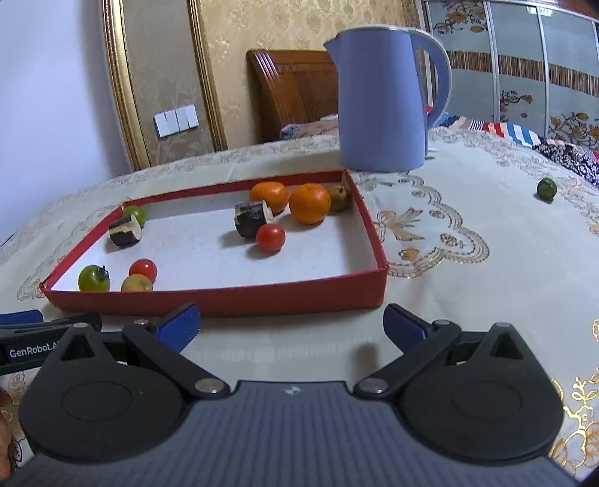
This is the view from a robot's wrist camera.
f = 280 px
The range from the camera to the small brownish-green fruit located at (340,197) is 29.5 cm.
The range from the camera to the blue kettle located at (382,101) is 36.4 cm.
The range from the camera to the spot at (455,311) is 16.3 cm.
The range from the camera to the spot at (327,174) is 33.0 cm.
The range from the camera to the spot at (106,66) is 70.1 cm.
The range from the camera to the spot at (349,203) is 30.0 cm.
